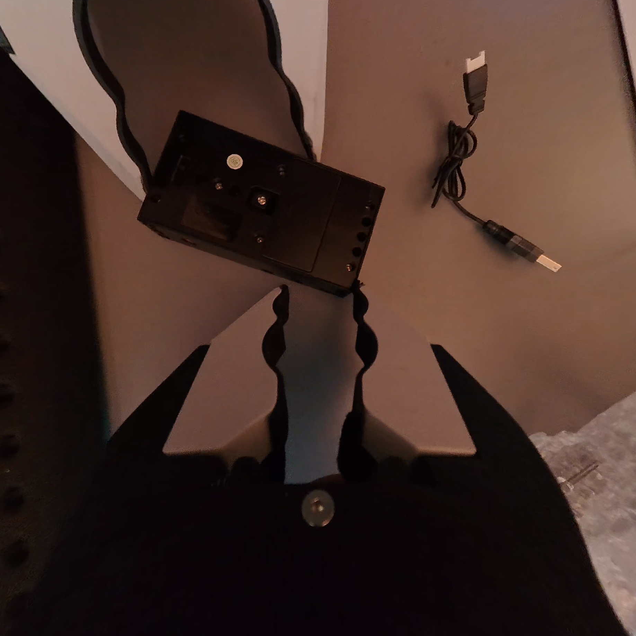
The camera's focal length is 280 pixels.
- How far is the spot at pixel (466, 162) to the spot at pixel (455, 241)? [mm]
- 51mm
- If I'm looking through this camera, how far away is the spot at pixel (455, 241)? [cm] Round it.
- 17cm
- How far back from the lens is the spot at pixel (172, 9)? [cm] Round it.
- 16cm
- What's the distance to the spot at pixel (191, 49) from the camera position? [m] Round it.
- 0.16m
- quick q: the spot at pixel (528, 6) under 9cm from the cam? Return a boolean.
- False
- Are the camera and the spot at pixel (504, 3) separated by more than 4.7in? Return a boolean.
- True
